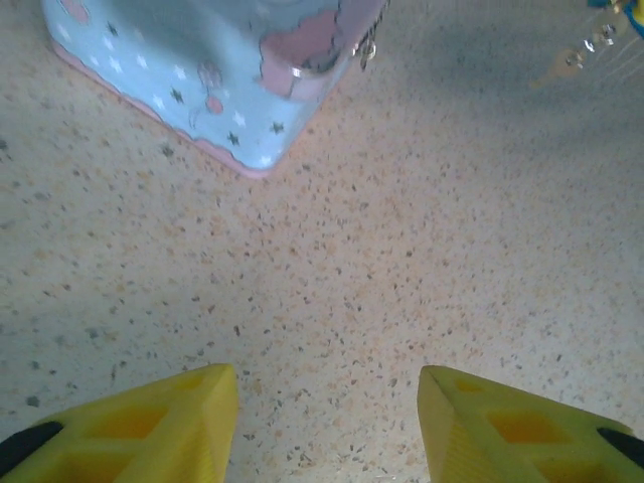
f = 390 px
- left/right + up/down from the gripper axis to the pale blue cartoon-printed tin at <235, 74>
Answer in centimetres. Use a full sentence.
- In the gripper's own frame, pointing the fingers straight at the pale blue cartoon-printed tin at <235, 74> calls for a shift of 3.6 cm to the left and 6.2 cm up.
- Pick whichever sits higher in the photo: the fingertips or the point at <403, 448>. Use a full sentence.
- In the photo, the fingertips appear higher than the point at <403, 448>.
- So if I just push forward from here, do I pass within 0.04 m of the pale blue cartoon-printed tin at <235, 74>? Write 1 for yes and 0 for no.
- 0
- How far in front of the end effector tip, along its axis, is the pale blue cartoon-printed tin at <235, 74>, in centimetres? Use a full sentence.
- For the fingertips to be even with the pale blue cartoon-printed tin at <235, 74>, the arm must advance 9.3 cm.
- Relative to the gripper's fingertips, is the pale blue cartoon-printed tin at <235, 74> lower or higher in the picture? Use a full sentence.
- In the picture, the pale blue cartoon-printed tin at <235, 74> appears higher than the gripper's fingertips.
